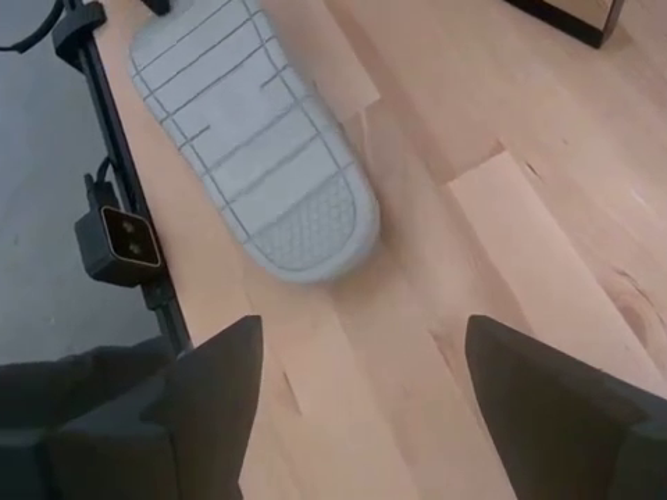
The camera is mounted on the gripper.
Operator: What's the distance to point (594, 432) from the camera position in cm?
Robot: The depth is 6.5 centimetres.
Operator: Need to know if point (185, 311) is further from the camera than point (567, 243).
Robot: yes
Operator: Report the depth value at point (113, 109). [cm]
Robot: 39.4 centimetres from the camera.
